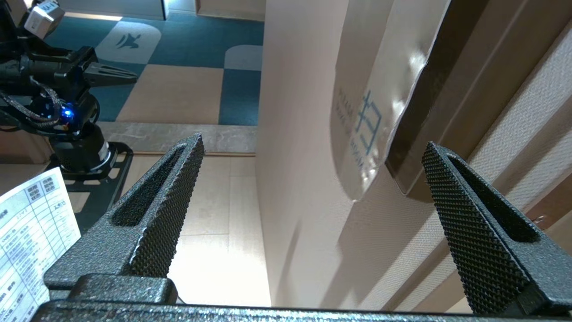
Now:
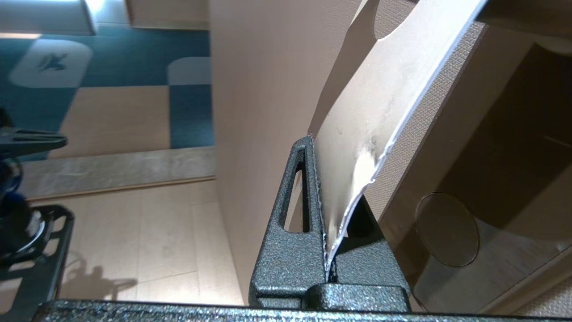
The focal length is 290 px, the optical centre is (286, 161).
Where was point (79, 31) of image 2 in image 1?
[153, 16]
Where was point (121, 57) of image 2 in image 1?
[185, 40]
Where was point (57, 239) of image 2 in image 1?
[118, 168]
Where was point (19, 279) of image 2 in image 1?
[88, 193]
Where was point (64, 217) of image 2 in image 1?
[125, 153]
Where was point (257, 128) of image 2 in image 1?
[294, 89]
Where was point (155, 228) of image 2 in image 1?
[196, 191]
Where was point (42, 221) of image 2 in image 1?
[109, 151]
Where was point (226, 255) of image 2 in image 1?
[256, 224]
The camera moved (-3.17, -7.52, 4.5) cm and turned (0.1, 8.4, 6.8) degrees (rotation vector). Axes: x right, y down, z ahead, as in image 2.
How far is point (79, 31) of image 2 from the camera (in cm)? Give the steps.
In image 1: (153, 16)
Lens distortion: small
Without the rotation = (153, 16) rotated by (-0.1, -8.4, -6.8) degrees = (79, 25)
Disparity in y = 25 - 31 = -6 px, too small to triangulate
Depth ≈ 226.4 cm
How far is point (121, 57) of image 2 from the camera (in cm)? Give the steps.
In image 1: (185, 40)
Lens distortion: small
Without the rotation = (185, 40) rotated by (-0.1, -8.4, -6.8) degrees = (120, 49)
Disparity in y = 49 - 57 = -8 px, too small to triangulate
Depth ≈ 211.2 cm
